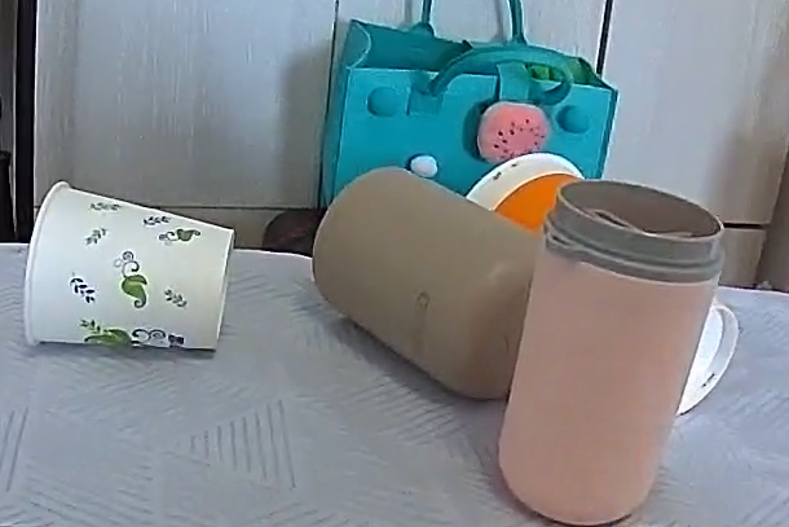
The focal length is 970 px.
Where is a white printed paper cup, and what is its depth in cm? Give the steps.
Location: (114, 271)
Opposite edges: (27, 260), (225, 287)
Size in the image = sqrt((225 - 27)**2 + (287 - 260)**2) = 200 px
True size ~ 8.1 cm
Distance from the camera = focal length * true size / size in the image = 970 * 8.1 / 200 = 39.3 cm
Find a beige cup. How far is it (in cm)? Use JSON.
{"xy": [631, 259], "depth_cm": 28.2}
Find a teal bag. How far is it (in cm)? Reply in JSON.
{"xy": [409, 96], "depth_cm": 92.1}
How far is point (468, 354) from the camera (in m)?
0.38
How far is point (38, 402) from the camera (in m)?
0.37
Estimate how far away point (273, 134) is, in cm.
111.0
